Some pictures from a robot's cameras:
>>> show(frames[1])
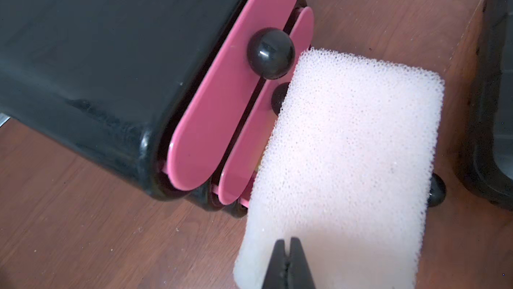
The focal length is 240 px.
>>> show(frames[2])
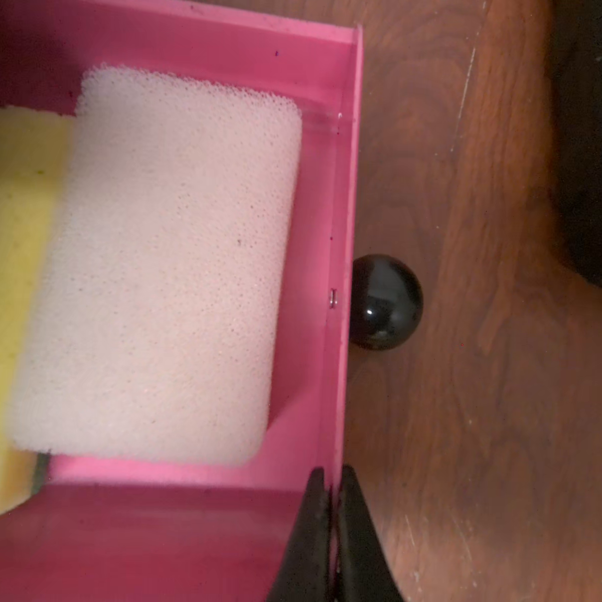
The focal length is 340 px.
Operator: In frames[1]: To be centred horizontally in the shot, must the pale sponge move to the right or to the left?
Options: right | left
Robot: left
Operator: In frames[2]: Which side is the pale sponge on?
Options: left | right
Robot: left
